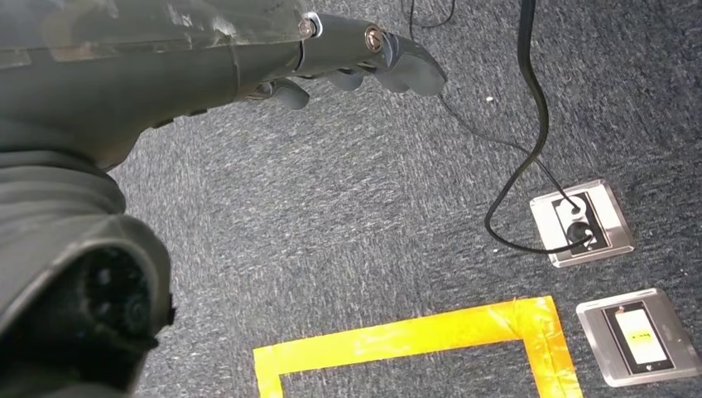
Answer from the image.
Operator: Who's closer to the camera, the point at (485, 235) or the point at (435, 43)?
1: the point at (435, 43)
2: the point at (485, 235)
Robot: 2
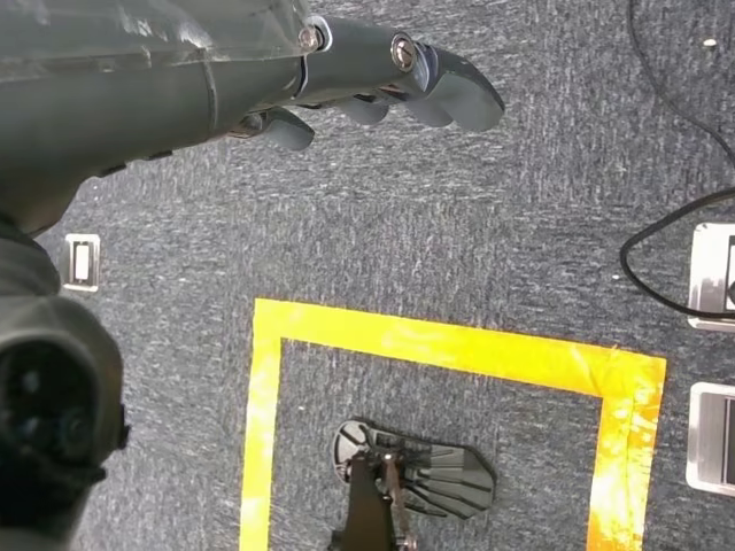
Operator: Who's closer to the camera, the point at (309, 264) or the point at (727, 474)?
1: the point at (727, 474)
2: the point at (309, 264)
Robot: 1
